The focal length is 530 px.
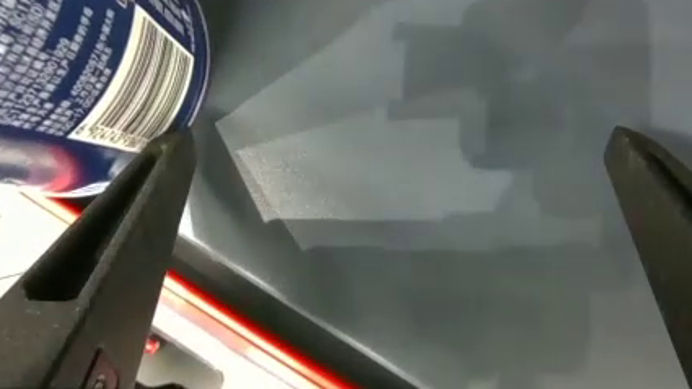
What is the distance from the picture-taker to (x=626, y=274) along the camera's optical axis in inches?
5.88

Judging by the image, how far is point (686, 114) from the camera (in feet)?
0.475

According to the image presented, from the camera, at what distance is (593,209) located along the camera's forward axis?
0.486 feet

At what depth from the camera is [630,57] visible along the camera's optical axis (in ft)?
0.476

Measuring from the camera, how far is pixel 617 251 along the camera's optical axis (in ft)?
0.488

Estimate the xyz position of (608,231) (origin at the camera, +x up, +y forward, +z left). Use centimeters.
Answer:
(-1.0, 14.8, -7.3)

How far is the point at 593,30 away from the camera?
14.5cm

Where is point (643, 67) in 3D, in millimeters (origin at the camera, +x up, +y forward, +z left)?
(35, 145, -83)

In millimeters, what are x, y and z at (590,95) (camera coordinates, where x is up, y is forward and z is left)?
(27, 145, -68)

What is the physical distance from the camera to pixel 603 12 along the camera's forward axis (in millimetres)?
145

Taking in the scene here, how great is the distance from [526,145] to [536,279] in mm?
37

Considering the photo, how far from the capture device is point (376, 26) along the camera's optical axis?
0.144 meters

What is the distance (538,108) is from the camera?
14.4 centimetres
